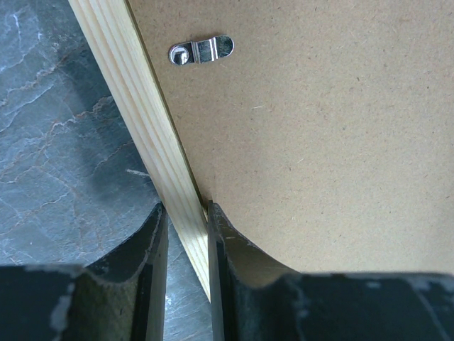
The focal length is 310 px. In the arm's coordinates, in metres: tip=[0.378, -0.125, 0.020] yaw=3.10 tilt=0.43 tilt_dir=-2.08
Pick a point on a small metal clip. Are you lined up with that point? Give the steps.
Small metal clip: at (203, 51)
Going straight down, the gripper lands at: (188, 208)
Gap right in the picture ≈ 0.007 m
Gap up in the picture ≈ 0.071 m
Picture right, in the arm's axes = (cos(yaw), sin(yaw)) = (cos(3.10), sin(3.10)) = (-0.999, 0.042)
Picture up, in the arm's axes = (-sin(yaw), cos(yaw)) = (-0.042, -0.999)
Move = gap right × picture right + gap up × picture up = 0.007 × (-0.999, 0.042) + 0.071 × (-0.042, -0.999) = (-0.010, -0.071) m
Goal = tip + move = (0.378, -0.125) + (-0.010, -0.071) = (0.368, -0.196) m
Length of the move = √((-0.010)² + (-0.071)²) = 0.072 m
Lined up (within 0.02 m)? 0.072 ≥ 0.02, so no
